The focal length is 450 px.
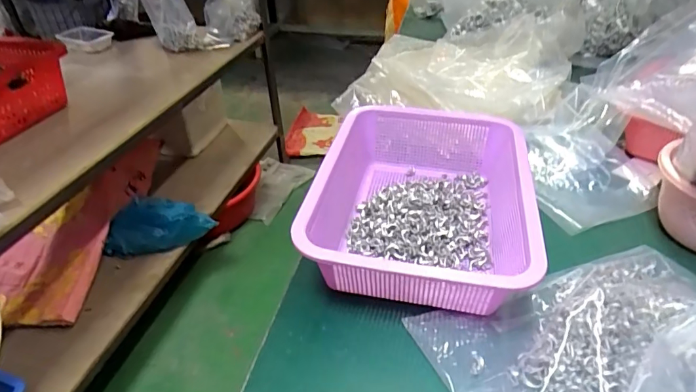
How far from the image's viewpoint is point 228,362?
1.220 meters

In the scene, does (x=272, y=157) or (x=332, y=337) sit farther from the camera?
(x=272, y=157)

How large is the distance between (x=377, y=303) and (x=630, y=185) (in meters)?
0.360

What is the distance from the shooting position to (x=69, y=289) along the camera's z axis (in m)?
1.071

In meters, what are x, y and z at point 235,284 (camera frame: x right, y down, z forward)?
(-0.350, 0.274, 1.411)

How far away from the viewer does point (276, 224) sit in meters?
1.590

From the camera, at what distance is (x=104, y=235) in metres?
1.195

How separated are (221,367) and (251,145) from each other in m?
0.824

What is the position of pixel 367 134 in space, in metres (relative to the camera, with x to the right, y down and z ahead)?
(0.026, -0.081, 0.597)

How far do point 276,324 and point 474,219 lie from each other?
25.6cm

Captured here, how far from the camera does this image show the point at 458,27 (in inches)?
38.28

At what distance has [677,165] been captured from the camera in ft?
1.570

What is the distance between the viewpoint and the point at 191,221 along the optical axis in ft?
3.952

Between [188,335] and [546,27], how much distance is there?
116.6cm

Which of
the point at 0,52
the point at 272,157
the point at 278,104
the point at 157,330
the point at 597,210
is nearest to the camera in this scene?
the point at 597,210

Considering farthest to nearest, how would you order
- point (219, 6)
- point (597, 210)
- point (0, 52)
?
1. point (219, 6)
2. point (0, 52)
3. point (597, 210)

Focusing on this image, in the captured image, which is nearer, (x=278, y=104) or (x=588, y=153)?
(x=588, y=153)

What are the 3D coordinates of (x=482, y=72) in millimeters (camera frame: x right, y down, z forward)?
(244, -225, 827)

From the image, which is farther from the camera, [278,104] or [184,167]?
[278,104]

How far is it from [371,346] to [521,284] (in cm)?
14.1

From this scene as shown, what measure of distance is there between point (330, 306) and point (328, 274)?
0.100ft

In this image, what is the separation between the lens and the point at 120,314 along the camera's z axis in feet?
3.607

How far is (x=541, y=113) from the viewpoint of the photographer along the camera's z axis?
0.654 m
